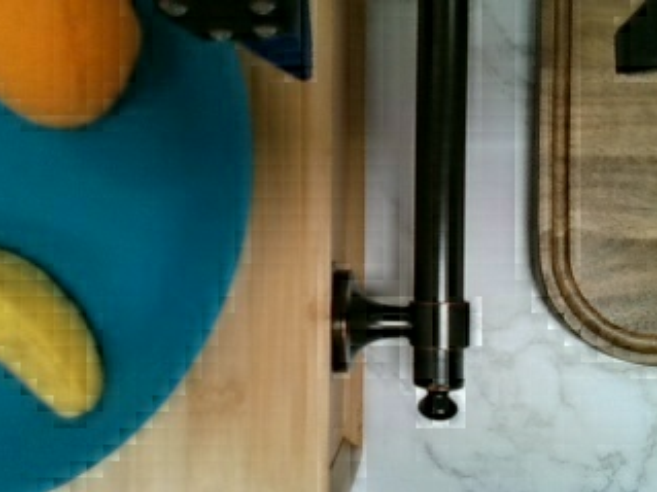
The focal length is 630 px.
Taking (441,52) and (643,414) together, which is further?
(643,414)

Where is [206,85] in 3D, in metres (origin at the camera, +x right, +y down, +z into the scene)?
(-0.041, -0.054, 0.215)

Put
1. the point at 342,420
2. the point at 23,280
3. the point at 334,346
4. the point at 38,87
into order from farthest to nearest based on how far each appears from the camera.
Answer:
the point at 342,420 → the point at 334,346 → the point at 23,280 → the point at 38,87

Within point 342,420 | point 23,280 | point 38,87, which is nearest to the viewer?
point 38,87

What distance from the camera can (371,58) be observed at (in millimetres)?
349

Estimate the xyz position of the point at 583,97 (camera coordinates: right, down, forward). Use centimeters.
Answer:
(13.0, -7.6, 32.3)

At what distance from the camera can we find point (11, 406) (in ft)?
0.76

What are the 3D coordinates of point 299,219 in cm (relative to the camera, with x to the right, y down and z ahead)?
(-1.0, -1.0, 22.8)

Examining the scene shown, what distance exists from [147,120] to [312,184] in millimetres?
63

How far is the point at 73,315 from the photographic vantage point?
22.2 centimetres

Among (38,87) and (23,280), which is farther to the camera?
(23,280)

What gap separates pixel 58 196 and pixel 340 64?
4.86 inches

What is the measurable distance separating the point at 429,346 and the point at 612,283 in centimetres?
12.0

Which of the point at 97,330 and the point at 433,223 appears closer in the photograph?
the point at 97,330

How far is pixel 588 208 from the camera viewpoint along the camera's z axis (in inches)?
12.67

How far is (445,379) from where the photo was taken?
260 mm

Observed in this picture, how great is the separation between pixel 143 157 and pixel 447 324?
0.443ft

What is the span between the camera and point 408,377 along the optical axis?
0.35m

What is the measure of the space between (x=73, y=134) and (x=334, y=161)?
0.315 feet

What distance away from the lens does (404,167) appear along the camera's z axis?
0.35 m

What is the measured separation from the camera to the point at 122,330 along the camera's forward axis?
0.23 m

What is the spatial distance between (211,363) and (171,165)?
0.238 feet

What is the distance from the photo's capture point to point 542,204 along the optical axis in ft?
1.07
